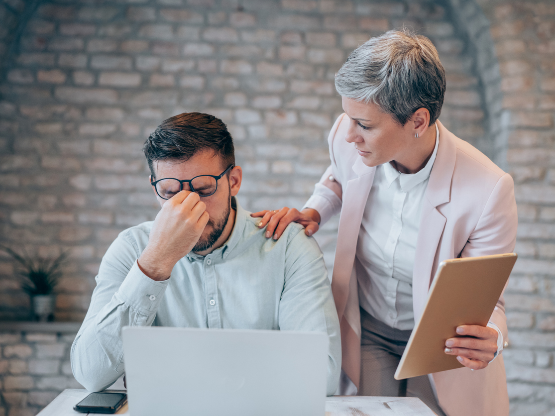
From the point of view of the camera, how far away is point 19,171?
283cm

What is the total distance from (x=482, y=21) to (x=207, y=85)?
68.0 inches

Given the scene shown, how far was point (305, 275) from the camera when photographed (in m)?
1.35

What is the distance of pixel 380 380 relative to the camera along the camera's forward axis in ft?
5.13

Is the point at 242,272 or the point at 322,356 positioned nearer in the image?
the point at 322,356

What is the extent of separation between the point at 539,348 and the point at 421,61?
7.21 feet

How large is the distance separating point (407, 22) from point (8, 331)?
10.4ft

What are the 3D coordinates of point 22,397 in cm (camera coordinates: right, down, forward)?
(-156, 116, 270)

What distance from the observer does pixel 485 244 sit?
4.26ft

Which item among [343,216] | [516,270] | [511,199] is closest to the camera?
[511,199]

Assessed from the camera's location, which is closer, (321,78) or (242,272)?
(242,272)

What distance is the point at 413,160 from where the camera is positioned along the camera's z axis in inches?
53.4

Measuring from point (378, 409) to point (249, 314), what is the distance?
47 cm

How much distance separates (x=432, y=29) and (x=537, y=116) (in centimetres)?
88

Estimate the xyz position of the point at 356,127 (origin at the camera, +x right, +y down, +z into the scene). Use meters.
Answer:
(0.23, -0.24, 1.27)

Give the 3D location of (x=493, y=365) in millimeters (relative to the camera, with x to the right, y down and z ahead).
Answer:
(710, 519, 1413)

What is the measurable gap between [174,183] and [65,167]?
1893mm

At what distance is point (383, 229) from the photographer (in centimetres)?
149

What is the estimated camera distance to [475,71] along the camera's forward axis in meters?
2.82

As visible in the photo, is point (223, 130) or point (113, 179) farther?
point (113, 179)

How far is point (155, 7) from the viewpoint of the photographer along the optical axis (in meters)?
2.81

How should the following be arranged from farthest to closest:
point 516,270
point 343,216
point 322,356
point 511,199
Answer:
point 516,270, point 343,216, point 511,199, point 322,356

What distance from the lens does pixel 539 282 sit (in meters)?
2.53
